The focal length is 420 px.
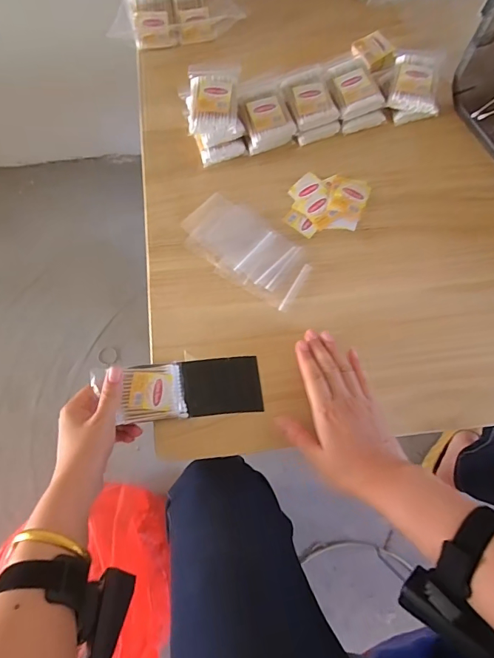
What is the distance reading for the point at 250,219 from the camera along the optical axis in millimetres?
533

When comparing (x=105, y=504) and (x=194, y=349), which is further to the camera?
(x=105, y=504)

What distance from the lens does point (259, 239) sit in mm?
522

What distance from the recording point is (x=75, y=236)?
1.100 meters

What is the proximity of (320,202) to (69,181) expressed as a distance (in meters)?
0.854

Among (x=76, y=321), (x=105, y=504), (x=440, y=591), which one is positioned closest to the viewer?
(x=440, y=591)

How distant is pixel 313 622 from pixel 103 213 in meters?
0.988

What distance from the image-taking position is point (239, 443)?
0.460m

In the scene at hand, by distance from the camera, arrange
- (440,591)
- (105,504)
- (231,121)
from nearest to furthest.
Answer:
1. (440,591)
2. (231,121)
3. (105,504)

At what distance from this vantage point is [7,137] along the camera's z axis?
5.072 ft

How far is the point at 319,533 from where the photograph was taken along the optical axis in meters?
0.943

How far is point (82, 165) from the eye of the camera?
44.56 inches

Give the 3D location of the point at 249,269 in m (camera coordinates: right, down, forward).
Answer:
(0.003, -0.072, 0.512)

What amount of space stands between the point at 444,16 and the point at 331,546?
95.5cm

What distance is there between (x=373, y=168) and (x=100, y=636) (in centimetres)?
59.6

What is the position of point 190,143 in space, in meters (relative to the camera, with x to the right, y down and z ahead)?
(-0.077, -0.253, 0.575)

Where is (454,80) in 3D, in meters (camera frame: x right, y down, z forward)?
(0.270, -0.324, 0.551)

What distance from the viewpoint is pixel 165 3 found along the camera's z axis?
1.816 feet

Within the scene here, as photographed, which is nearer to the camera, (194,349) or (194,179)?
(194,349)

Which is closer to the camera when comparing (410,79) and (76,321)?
(410,79)

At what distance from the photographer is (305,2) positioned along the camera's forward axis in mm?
640

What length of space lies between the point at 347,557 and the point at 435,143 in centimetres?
81.1

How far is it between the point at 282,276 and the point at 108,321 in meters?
0.630
